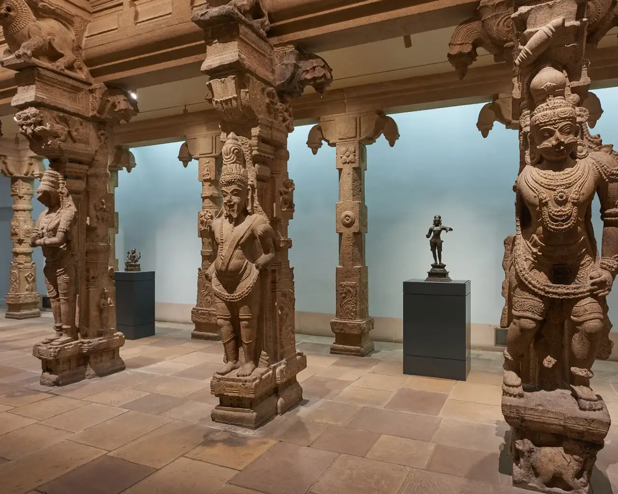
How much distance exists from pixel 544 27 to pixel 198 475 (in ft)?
12.0

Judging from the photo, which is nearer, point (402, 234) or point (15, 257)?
point (402, 234)

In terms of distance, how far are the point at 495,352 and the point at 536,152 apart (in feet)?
15.6

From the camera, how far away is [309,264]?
8320mm

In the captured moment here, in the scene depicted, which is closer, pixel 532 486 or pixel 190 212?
pixel 532 486

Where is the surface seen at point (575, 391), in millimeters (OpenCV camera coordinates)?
(1671, 909, 2807)

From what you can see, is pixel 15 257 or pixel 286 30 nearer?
pixel 286 30

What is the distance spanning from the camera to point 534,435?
9.34 ft

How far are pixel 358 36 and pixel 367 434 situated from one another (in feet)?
11.5

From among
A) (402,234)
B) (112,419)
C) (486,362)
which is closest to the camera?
(112,419)

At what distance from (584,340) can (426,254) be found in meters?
4.71

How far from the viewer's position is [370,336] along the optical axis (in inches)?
302

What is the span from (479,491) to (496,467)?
40 centimetres

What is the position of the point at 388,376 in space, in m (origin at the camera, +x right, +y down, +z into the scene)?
(0.98, 1.59, 5.52)

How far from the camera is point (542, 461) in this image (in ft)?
9.24

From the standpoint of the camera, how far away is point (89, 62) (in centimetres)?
534

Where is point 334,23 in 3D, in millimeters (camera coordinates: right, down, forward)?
(227, -2006, 4016)

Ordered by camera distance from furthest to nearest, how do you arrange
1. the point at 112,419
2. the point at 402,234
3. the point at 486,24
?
the point at 402,234 > the point at 112,419 > the point at 486,24

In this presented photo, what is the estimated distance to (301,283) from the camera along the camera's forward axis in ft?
27.5

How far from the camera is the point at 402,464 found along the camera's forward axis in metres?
3.23

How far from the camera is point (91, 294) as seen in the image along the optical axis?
544cm

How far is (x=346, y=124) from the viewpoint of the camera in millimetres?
6719

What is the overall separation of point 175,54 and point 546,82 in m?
3.64
